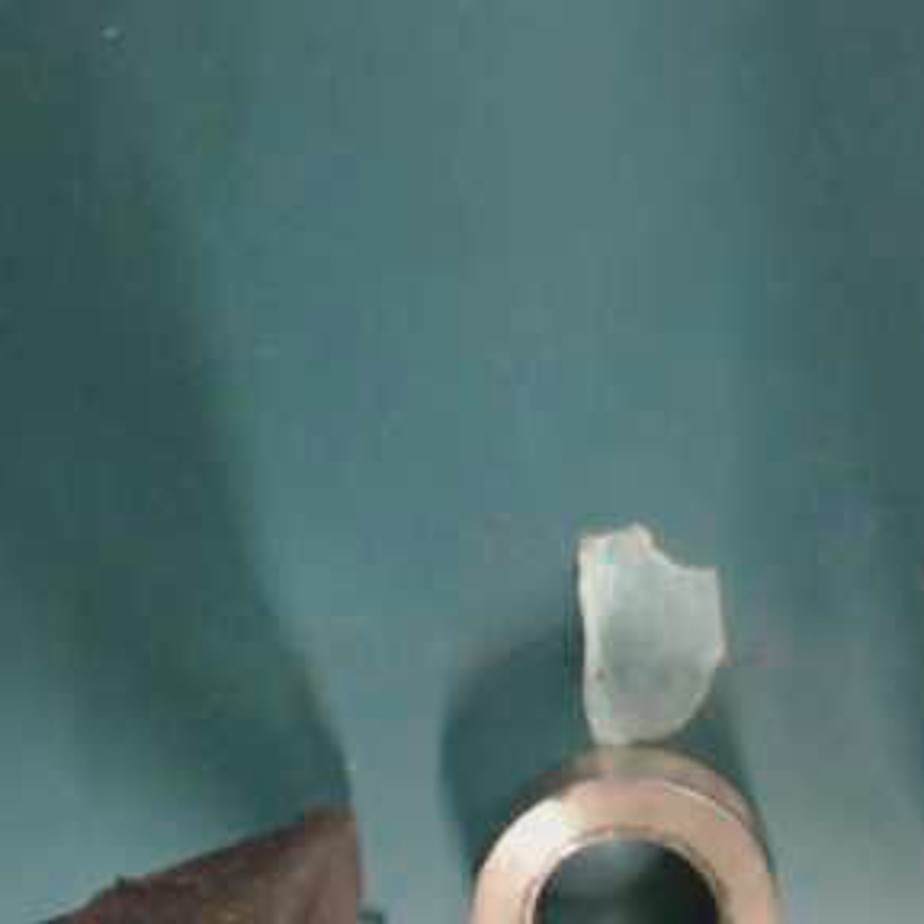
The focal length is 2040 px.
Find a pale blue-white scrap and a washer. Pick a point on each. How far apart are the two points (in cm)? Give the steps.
Pale blue-white scrap: at (643, 636), depth ~ 16.7 cm
Washer: at (630, 909), depth ~ 17.2 cm
Difference in the image plane ~ 2.3 cm
Depth difference = 17.2 - 16.7 = 0.5 cm
Distance = sqrt(difference in the image plane**2 + depth difference**2) = sqrt(2.3**2 + 0.5**2) = 2.4 cm
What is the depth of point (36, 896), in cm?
17.2
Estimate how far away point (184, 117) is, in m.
0.16
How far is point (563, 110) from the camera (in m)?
0.16
